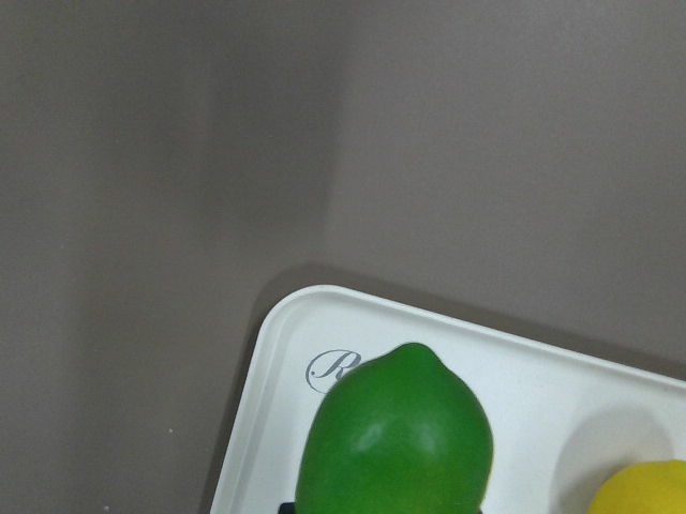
Depth estimate for pixel (278, 228), please. Answer in millimeters. Just the number.
258

Taking depth into account, what's the distance between pixel (413, 469) and pixel (214, 497), in millimeters? Just the number.
189

What's the as-the-crow-flies distance from pixel (420, 198) to pixel (180, 139), in millimeters? Just the number.
124

Which object lies further away from the lens, pixel (104, 429) or pixel (413, 469)?
pixel (104, 429)

Looking at this photo, what's the depth of pixel (683, 488), in millimeters? Just the number.
249

Estimate the distance that separates pixel (104, 429) and pixel (683, 488). Answer in millimeters. Just the number.
307

For this image, is pixel (420, 198) less than 470 mm away from the camera?
Yes

